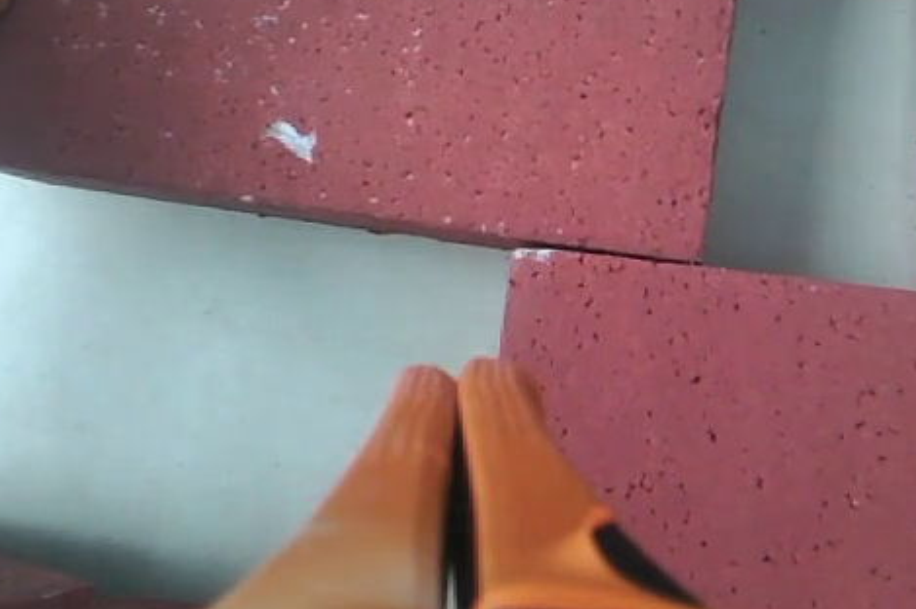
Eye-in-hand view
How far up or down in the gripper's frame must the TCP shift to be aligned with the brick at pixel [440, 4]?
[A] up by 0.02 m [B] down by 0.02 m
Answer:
[A] up by 0.02 m
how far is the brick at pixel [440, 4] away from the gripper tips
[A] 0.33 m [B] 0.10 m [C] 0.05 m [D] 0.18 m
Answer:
[D] 0.18 m
